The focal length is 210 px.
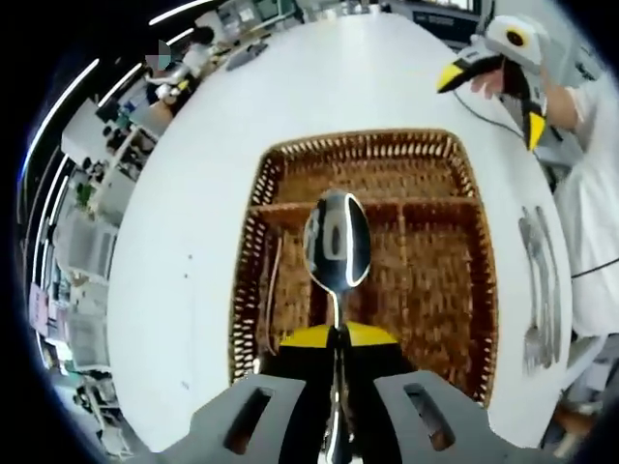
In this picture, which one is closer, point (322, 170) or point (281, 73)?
point (322, 170)

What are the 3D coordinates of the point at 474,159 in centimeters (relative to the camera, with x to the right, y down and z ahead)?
(21.1, -11.3, 22.9)

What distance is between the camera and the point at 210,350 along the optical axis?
222 mm

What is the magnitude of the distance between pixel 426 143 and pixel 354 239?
185 millimetres

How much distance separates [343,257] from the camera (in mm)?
120

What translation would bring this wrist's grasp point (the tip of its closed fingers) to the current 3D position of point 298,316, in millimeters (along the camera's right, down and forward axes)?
(-31, 34, 82)

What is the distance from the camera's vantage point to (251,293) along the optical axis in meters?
0.214

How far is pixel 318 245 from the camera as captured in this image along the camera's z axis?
4.87 inches

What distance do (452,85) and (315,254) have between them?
0.271 m

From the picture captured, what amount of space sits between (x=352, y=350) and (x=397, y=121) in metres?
0.327

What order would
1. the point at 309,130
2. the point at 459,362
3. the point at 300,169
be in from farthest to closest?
the point at 309,130, the point at 300,169, the point at 459,362

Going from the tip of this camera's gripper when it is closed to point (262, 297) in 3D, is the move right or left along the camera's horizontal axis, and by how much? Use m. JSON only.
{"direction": "left", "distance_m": 0.075}

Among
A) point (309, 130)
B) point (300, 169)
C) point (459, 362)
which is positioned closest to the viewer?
point (459, 362)

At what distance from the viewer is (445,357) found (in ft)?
0.524

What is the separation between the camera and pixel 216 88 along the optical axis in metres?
0.575

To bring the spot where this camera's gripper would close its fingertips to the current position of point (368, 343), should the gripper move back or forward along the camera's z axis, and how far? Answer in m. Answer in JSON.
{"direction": "back", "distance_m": 0.040}

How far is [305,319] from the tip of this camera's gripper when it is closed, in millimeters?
90

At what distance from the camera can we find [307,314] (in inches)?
8.06

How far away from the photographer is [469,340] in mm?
159

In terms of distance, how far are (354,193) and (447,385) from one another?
8.79 inches

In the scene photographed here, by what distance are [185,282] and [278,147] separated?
25.9cm

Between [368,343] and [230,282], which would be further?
[230,282]

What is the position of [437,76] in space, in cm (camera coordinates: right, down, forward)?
(24.8, -36.9, 31.3)

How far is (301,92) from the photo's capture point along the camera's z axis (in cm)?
37.3

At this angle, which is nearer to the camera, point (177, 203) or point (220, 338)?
point (220, 338)

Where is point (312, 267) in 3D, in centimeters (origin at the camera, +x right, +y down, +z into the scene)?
(-1.0, 1.8, 12.4)

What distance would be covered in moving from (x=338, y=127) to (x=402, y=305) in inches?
10.99
